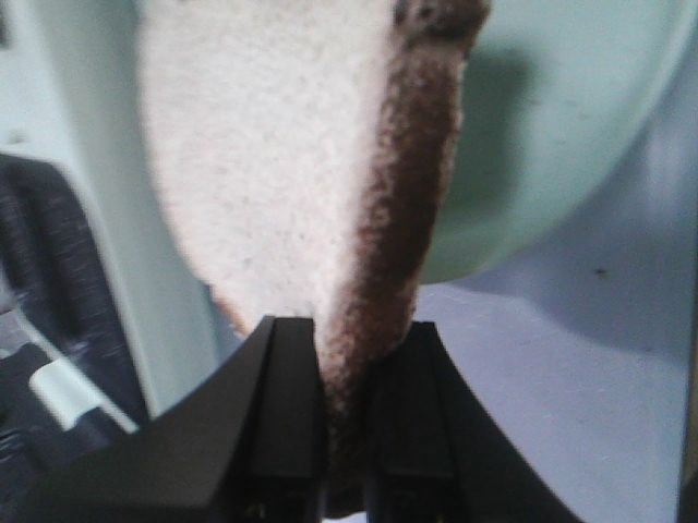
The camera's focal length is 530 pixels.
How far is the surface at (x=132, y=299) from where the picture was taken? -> I'd estimate 23.1 cm.
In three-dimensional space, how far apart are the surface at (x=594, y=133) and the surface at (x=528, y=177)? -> The distance is about 2.0 cm.
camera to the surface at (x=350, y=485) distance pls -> 10.1 cm.
